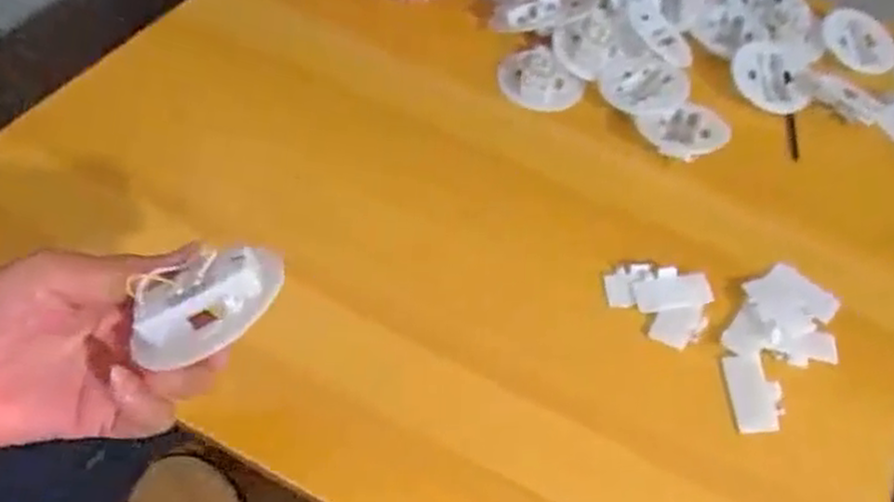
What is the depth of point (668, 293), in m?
0.468
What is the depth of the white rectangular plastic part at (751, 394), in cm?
43.5
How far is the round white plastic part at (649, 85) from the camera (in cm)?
57.7
